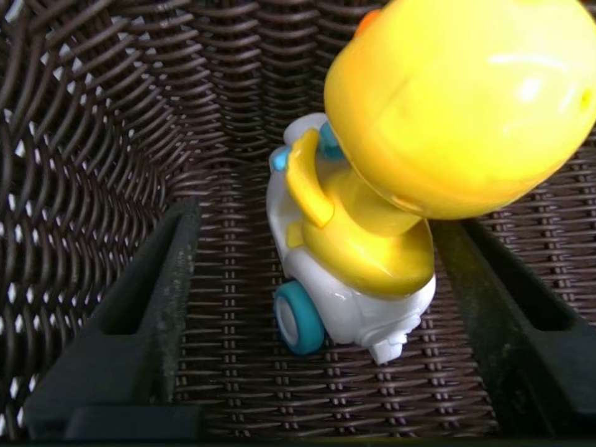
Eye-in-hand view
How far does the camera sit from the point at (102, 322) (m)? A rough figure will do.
approximately 0.08 m

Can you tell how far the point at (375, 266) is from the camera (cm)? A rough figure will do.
approximately 11 cm

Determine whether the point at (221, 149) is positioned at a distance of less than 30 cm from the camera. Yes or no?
yes

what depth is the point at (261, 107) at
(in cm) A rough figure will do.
approximately 17 cm

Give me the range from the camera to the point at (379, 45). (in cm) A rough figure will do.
approximately 8 cm

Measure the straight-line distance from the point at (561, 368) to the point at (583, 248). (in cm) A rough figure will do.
approximately 15 cm

